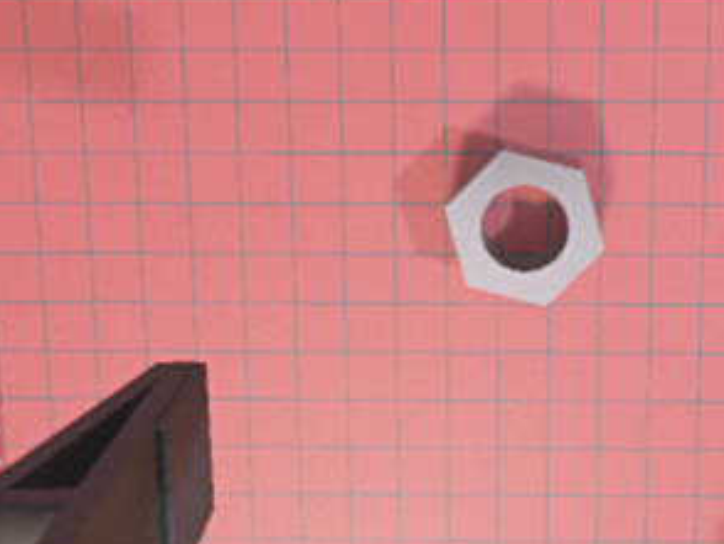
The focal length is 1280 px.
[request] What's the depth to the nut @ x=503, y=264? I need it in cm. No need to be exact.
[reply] 23cm.
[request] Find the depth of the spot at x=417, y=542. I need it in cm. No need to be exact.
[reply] 26cm.
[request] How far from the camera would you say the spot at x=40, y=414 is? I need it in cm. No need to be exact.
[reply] 26cm.
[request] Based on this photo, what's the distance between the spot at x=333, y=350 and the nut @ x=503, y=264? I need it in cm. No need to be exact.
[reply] 4cm.
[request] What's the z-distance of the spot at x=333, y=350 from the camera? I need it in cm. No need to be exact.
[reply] 25cm.
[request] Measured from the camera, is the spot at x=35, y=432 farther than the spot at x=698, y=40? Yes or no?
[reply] Yes.
